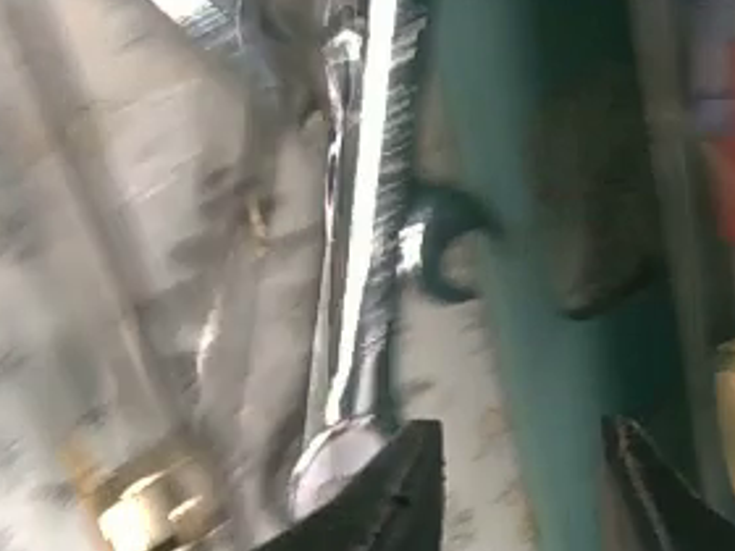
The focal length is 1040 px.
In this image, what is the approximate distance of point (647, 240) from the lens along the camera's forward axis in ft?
1.008

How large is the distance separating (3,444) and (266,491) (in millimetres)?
64

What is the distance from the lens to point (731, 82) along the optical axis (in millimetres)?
173

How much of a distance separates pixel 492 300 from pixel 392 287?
3.1 centimetres

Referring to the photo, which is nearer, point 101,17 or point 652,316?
point 101,17

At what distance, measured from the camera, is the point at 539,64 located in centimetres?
27.2

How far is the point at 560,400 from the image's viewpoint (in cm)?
30.3

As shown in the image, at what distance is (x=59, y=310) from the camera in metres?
0.227

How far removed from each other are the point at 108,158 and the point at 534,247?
0.117m

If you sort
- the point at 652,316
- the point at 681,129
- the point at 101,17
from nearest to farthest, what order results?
1. the point at 681,129
2. the point at 101,17
3. the point at 652,316

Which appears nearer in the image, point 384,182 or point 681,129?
point 681,129

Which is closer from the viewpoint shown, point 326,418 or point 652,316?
point 326,418

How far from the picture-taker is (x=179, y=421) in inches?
9.71

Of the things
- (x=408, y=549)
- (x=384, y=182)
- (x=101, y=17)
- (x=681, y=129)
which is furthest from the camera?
(x=384, y=182)

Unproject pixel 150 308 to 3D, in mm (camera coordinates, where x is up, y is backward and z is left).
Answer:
(-7, -237, 47)

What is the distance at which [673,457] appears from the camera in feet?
1.096

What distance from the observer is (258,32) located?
0.235 metres

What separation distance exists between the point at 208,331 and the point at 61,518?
0.052 meters

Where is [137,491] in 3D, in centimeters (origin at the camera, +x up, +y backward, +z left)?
(-3.9, -19.2, 4.0)

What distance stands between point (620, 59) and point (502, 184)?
0.171ft

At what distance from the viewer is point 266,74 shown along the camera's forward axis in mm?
239

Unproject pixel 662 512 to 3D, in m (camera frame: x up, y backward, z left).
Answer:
(-0.024, -0.100, -0.030)

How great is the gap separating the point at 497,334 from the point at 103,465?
10.8cm
